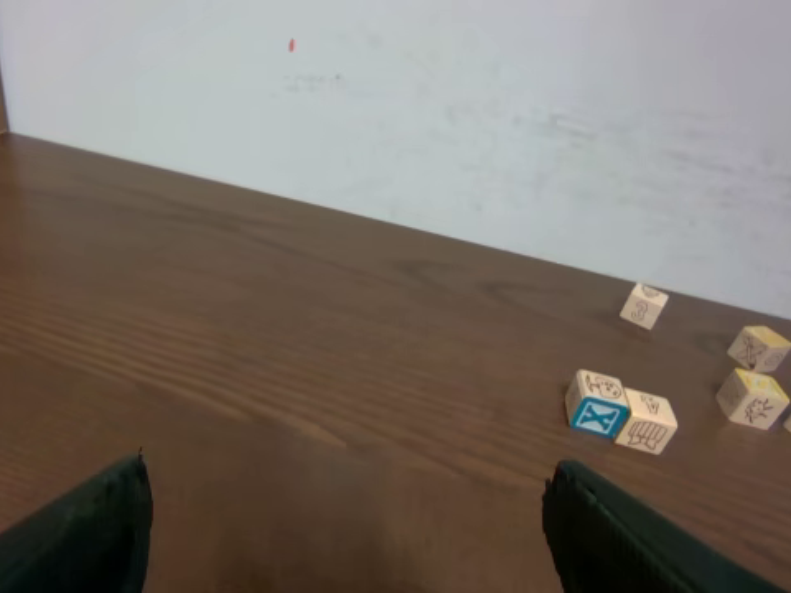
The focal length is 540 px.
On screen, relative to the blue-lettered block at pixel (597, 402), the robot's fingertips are lower.
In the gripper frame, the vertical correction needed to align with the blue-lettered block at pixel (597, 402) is 14.8 cm down.
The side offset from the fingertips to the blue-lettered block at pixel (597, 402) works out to 16.6 cm to the right.
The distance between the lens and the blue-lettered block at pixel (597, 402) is 35.6 cm.
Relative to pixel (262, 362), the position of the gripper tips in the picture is lower.
